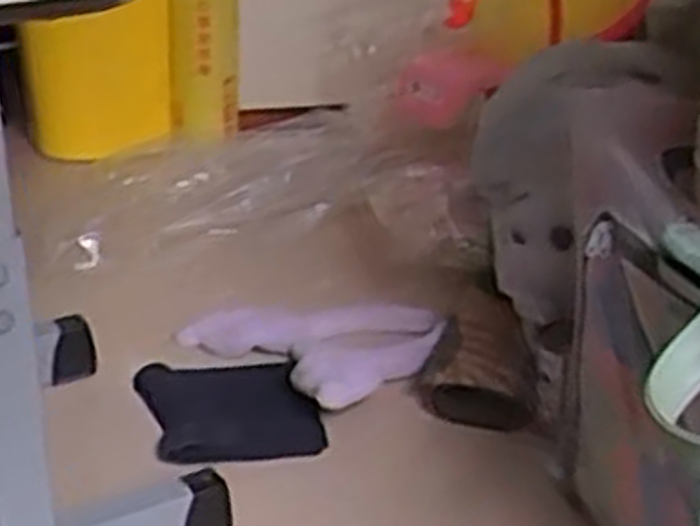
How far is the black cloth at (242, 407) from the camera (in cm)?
99.9
